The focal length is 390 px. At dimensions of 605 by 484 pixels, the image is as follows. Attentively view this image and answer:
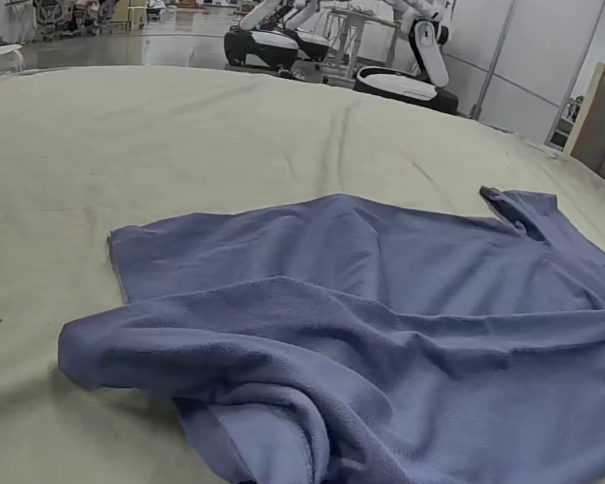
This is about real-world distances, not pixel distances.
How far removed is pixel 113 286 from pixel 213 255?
0.07m

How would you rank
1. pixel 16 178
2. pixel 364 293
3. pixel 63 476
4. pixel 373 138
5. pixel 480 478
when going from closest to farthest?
pixel 63 476 → pixel 480 478 → pixel 364 293 → pixel 16 178 → pixel 373 138

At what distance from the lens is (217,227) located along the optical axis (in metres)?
0.30

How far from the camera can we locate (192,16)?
672.6cm

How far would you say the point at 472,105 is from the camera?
3.53m

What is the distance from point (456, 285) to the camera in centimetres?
30.1

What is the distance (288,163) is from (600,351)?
36.9cm

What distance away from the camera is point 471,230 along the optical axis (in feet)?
1.31

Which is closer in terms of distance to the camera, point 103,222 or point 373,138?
point 103,222

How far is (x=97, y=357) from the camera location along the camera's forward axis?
0.15m

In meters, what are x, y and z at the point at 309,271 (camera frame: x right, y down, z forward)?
(0.005, 0.021, 0.274)

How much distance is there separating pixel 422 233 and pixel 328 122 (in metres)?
0.35

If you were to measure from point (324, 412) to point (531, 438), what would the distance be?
0.15 m

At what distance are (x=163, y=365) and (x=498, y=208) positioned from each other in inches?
18.81

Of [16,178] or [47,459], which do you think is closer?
[47,459]

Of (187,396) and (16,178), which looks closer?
(187,396)

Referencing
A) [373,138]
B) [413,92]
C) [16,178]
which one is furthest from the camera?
[413,92]

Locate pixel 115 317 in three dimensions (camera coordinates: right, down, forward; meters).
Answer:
(-0.090, 0.034, 0.172)

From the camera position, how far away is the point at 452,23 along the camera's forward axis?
12.545 feet

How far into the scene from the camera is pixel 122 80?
742mm

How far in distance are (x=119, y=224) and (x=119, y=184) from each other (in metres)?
0.07

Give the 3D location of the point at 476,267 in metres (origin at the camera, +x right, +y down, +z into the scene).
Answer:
(0.158, 0.019, 0.335)

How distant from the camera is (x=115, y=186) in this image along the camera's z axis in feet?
1.13
